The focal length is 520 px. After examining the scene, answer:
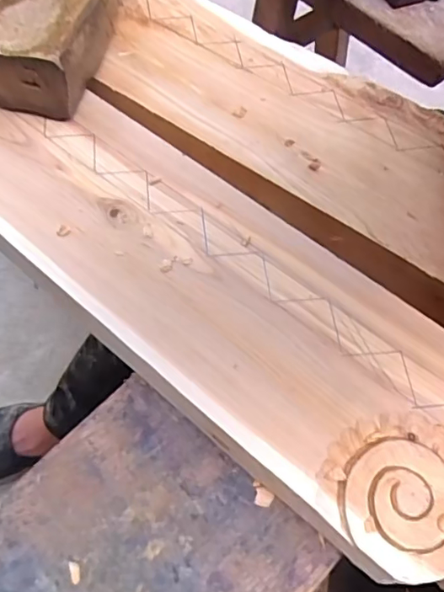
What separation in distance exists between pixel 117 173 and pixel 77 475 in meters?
0.176

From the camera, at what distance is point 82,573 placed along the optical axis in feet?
0.906

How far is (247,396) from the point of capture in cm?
26.3

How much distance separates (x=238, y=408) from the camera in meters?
0.261

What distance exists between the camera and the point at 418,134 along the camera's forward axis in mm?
343

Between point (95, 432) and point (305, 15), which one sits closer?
point (95, 432)

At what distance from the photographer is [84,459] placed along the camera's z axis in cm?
29.9

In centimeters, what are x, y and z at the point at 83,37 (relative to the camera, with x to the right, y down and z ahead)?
(-8.5, -16.0, 31.0)

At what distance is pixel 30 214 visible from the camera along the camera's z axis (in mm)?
302

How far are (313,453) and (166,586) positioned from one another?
105 mm

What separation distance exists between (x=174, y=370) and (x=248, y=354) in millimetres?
38

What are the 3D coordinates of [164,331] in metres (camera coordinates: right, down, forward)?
(-0.030, 0.018, 0.276)

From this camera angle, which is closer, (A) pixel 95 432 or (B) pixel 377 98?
(A) pixel 95 432

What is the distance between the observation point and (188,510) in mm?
291

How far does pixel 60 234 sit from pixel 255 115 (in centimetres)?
15.4

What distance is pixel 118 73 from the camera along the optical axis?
1.172ft

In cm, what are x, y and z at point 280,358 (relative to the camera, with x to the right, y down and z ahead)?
(3.0, 3.2, 27.0)

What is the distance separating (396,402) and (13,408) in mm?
690

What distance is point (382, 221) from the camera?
31.4 centimetres

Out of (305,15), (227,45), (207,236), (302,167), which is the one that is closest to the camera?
(207,236)

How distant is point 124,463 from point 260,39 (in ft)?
1.006

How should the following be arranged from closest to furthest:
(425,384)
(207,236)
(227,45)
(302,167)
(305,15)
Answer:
(425,384) → (207,236) → (302,167) → (227,45) → (305,15)
